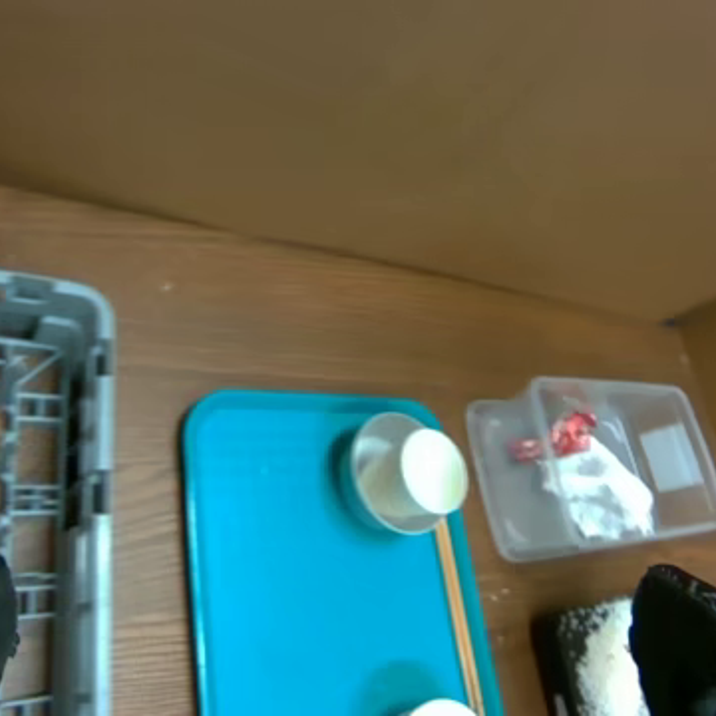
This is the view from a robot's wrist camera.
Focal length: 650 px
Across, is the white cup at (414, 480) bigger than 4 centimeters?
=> Yes
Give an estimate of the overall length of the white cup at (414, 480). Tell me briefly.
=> close to 9.9 centimeters
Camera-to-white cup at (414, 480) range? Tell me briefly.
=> The white cup at (414, 480) sits about 57.2 centimeters away.
